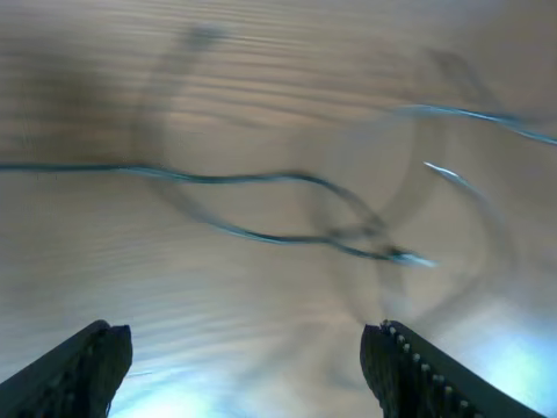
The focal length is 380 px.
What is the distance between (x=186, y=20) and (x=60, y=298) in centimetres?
25.6

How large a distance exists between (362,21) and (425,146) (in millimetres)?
160

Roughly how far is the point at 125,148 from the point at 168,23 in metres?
0.124

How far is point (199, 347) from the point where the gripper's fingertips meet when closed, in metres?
0.203

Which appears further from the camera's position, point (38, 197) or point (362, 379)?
point (362, 379)

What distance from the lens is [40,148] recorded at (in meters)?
0.255

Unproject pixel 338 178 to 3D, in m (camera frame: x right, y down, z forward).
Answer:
(0.057, -0.030, 0.373)

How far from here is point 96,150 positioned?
273 mm

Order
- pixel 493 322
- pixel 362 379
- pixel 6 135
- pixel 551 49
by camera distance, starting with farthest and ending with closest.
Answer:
pixel 551 49
pixel 493 322
pixel 362 379
pixel 6 135

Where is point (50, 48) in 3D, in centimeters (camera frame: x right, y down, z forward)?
(-17.4, -12.3, 27.3)

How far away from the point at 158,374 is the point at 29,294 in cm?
10.3

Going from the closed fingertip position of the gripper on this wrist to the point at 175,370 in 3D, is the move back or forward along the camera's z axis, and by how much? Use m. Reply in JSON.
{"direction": "forward", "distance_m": 0.172}

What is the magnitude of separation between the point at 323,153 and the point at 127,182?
0.186 meters

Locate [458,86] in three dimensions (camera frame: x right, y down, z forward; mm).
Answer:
(226, -155, 493)

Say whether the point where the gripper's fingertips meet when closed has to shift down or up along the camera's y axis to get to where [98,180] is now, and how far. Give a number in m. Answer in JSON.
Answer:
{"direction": "up", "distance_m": 0.055}

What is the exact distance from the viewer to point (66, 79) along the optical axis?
10.78 inches

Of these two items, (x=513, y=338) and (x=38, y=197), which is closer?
(x=38, y=197)

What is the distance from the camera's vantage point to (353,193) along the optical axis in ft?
1.237

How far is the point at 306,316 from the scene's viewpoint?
0.325 m

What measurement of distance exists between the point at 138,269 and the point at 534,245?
1.552 feet

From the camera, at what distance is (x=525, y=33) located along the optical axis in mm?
596

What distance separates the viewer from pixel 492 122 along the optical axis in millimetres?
508

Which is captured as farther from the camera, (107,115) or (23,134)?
(107,115)

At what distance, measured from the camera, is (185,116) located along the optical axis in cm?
31.2

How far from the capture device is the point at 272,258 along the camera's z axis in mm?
321

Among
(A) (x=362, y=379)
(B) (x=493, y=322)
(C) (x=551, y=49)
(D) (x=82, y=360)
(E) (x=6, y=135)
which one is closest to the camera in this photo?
(D) (x=82, y=360)

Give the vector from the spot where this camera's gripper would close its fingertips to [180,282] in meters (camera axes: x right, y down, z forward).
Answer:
(-0.066, 0.022, 0.187)
